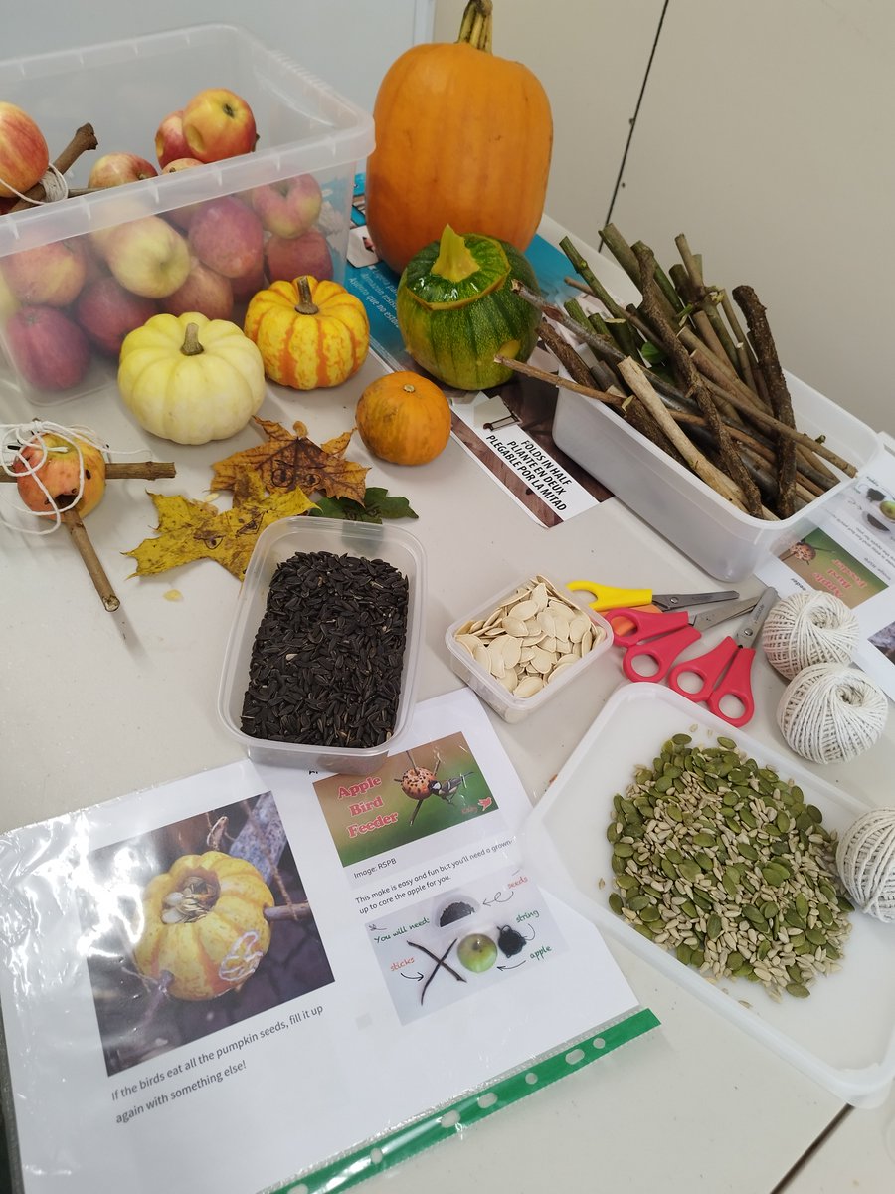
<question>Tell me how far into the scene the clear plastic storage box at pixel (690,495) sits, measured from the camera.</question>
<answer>0.710 m</answer>
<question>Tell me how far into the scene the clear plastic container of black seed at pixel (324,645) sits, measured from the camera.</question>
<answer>0.622 m</answer>
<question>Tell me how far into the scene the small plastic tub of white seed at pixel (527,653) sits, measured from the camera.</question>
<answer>0.639 m</answer>
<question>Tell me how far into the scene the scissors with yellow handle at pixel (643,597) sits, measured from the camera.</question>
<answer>0.702 m</answer>
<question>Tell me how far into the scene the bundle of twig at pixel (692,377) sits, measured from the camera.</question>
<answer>0.717 m</answer>
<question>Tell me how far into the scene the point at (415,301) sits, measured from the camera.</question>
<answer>0.790 m</answer>
